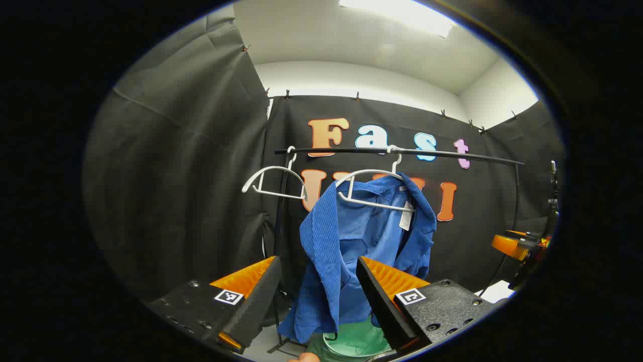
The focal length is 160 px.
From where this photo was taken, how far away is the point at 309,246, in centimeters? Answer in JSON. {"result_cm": 25.2}
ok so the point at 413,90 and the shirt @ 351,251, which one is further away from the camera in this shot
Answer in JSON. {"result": "point at 413,90"}
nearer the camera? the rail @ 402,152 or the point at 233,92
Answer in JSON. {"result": "rail @ 402,152"}
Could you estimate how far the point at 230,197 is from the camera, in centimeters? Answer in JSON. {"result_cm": 67.7}
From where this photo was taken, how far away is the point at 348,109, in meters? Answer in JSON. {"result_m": 1.036}
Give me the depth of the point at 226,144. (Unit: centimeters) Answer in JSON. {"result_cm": 62.3}
